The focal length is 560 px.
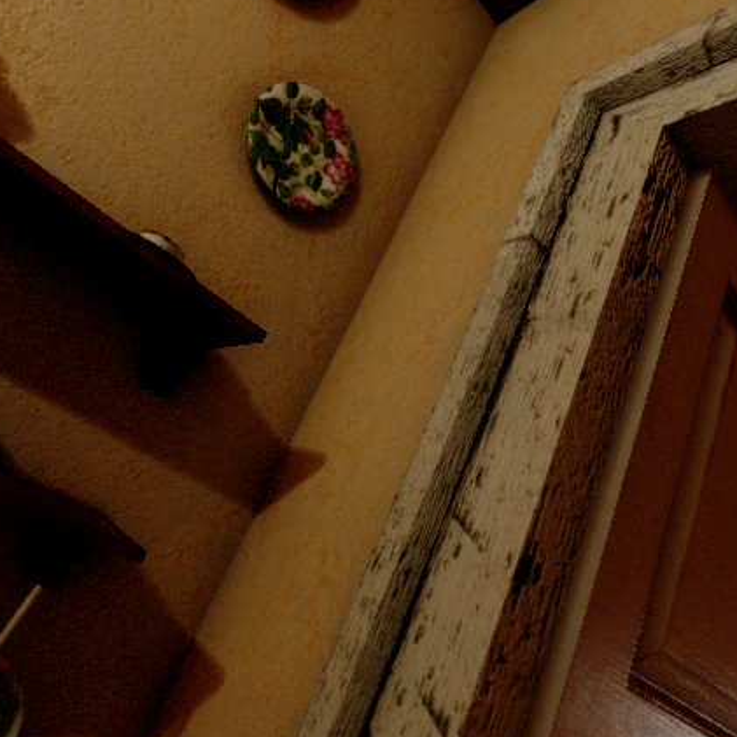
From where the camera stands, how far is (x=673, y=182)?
3.32ft

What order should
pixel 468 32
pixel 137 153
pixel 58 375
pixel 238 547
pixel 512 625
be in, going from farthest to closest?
pixel 468 32, pixel 238 547, pixel 137 153, pixel 58 375, pixel 512 625

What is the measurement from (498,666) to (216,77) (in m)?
1.21

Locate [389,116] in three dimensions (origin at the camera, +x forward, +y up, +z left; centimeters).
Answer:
(150, 67, -5)

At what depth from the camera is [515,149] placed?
130cm

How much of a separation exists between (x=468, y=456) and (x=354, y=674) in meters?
0.35

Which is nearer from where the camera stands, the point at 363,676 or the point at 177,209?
the point at 363,676

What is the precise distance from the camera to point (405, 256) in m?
1.39

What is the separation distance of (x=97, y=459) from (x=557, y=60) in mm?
1375

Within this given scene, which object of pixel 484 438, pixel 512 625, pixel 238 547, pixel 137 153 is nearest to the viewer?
pixel 512 625

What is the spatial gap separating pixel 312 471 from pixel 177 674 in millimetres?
485

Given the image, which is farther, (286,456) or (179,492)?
(286,456)

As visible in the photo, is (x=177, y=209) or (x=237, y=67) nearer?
(x=177, y=209)

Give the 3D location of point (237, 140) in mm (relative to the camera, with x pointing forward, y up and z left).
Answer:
(1220, 508, 297)

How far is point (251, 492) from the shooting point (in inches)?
48.0

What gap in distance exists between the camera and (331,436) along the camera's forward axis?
118cm

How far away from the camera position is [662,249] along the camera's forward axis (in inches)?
38.7

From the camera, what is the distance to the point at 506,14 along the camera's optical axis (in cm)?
176

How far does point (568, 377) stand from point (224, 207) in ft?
2.59

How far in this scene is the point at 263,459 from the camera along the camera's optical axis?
124 cm

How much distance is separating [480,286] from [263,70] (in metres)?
0.72

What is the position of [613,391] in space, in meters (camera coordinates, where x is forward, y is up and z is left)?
(0.88, -0.03, -0.36)

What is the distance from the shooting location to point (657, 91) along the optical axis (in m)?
1.06
